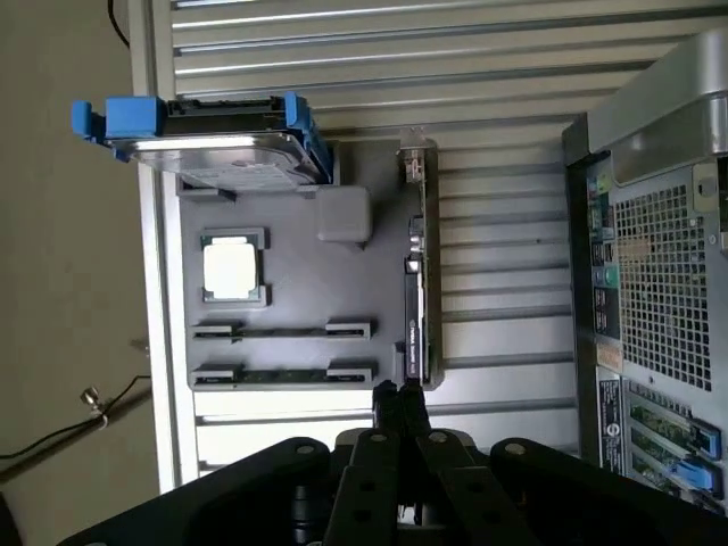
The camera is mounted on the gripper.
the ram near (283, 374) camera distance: 0.369 m
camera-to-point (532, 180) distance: 0.366 m
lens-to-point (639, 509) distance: 0.079 m
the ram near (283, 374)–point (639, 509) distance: 0.314 m
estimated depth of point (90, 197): 1.215 m
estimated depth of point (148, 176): 0.381 m
